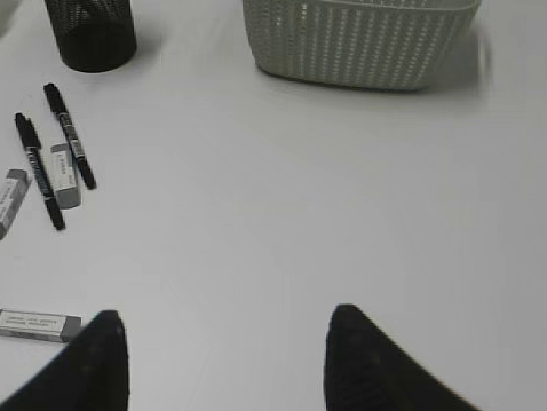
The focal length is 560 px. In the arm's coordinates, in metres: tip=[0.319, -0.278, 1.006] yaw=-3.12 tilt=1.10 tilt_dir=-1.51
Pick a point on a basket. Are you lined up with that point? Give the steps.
Basket: at (351, 33)
Going straight down, the gripper lands: below the image
Offset right in the image ≈ 0.094 m
Offset up in the image ≈ 0.351 m
Image right, in the arm's axes = (cos(yaw), sin(yaw)) = (cos(-3.12), sin(-3.12)) = (-1.000, -0.022)
Image up, in the arm's axes = (-sin(yaw), cos(yaw)) = (0.022, -1.000)
Move = offset right × image right + offset up × image up = 0.094 × (-1.000, -0.022) + 0.351 × (0.022, -1.000) = (-0.086, -0.353) m
New position = tip + move = (0.319, -0.278) + (-0.086, -0.353) = (0.233, -0.631) m
Length of the move = √((-0.086)² + (-0.353)²) = 0.363 m
Lined up (within 0.02 m)? 0.363 ≥ 0.02, so no
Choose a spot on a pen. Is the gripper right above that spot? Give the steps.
Pen: at (31, 142)
Going straight down, the gripper lands: below the image
Offset right in the image ≈ -0.171 m
Offset up in the image ≈ 0.294 m
Image right, in the arm's axes = (cos(yaw), sin(yaw)) = (cos(-3.12), sin(-3.12)) = (-1.000, -0.022)
Image up, in the arm's axes = (-sin(yaw), cos(yaw)) = (0.022, -1.000)
Move = offset right × image right + offset up × image up = -0.171 × (-1.000, -0.022) + 0.294 × (0.022, -1.000) = (0.177, -0.290) m
New position = tip + move = (0.319, -0.278) + (0.177, -0.290) = (0.496, -0.568) m
Length of the move = √(0.177² + (-0.290)²) = 0.340 m
Lined up (within 0.02 m)? 0.340 ≥ 0.02, so no
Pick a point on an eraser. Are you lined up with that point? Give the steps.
Eraser: at (52, 327)
Going straight down, the gripper lands: below the image
Offset right in the image ≈ -0.124 m
Offset up in the image ≈ 0.122 m
Image right, in the arm's axes = (cos(yaw), sin(yaw)) = (cos(-3.12), sin(-3.12)) = (-1.000, -0.022)
Image up, in the arm's axes = (-sin(yaw), cos(yaw)) = (0.022, -1.000)
Move = offset right × image right + offset up × image up = -0.124 × (-1.000, -0.022) + 0.122 × (0.022, -1.000) = (0.127, -0.119) m
New position = tip + move = (0.319, -0.278) + (0.127, -0.119) = (0.446, -0.397) m
Length of the move = √(0.127² + (-0.119)²) = 0.174 m
Lined up (within 0.02 m)? 0.174 ≥ 0.02, so no
